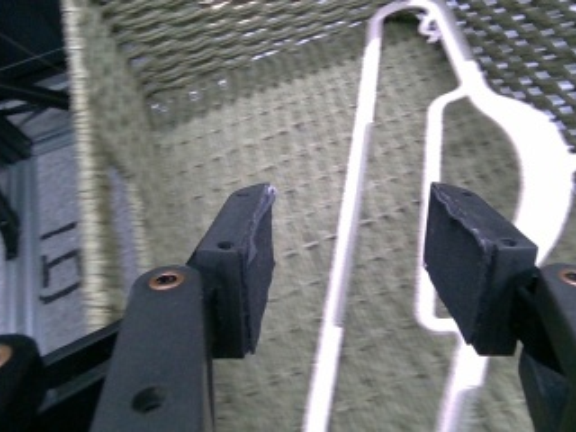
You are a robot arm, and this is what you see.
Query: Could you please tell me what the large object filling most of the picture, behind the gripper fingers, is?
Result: A woven basket
Query: How long would a straight line from the basket wall near <92, 135> to the spot at pixel <494, 342> be? Report lengths in mm.
Result: roughly 176 millimetres
Query: Compute the norm of the vector from the spot at pixel <542, 58> to the spot at pixel <418, 42>. Report lengths in mm.
Result: roughly 126 millimetres
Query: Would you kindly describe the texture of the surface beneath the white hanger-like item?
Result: It has a woven texture with a repeating pattern of rows.
Query: Given 400 millimetres, is the spot at pixel <562, 22> nearer the camera than that?
Result: yes
Query: Is the camera more than 400 millimetres away from the basket wall near <92, 135>?
Result: no
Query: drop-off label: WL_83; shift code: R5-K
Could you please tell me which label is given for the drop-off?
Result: WL_83
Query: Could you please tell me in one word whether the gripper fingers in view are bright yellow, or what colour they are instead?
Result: Black
